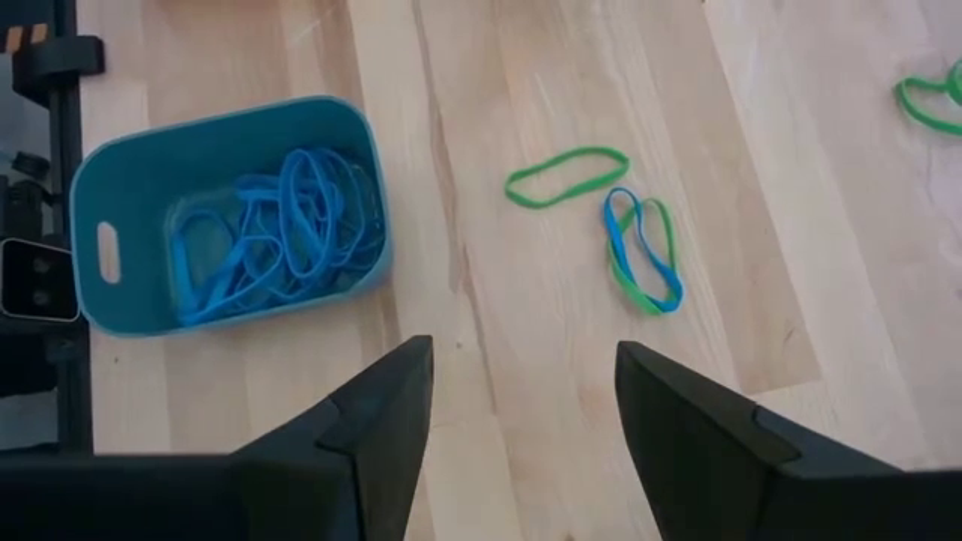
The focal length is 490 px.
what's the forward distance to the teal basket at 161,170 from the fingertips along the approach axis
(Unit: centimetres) approx. 17.7 cm
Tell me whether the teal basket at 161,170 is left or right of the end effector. left
